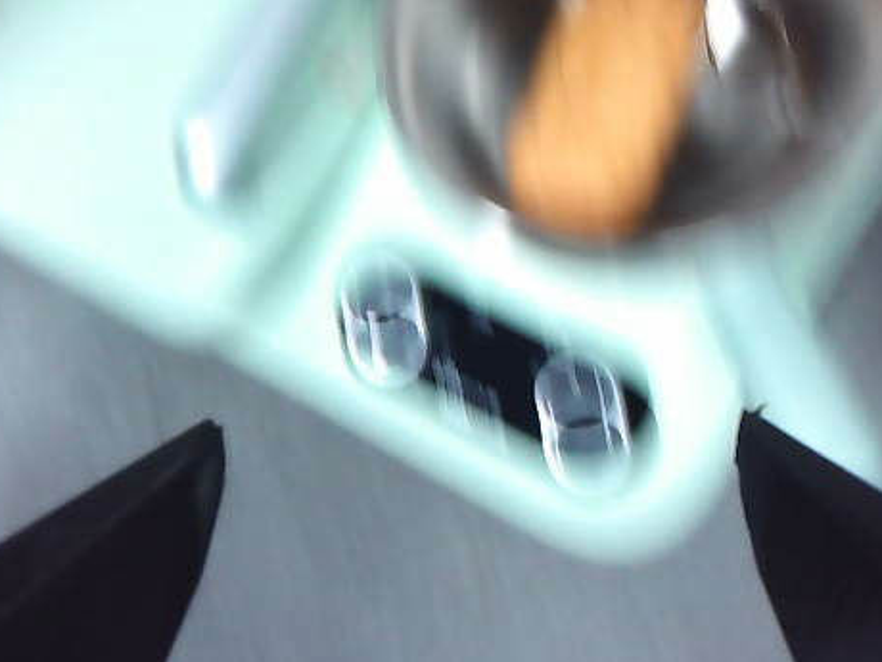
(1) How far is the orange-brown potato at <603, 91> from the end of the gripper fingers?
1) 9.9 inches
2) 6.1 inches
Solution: 2
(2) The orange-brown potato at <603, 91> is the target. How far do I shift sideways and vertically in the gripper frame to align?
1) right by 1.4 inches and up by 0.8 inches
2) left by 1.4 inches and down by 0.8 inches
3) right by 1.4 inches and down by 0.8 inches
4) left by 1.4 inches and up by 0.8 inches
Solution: 1
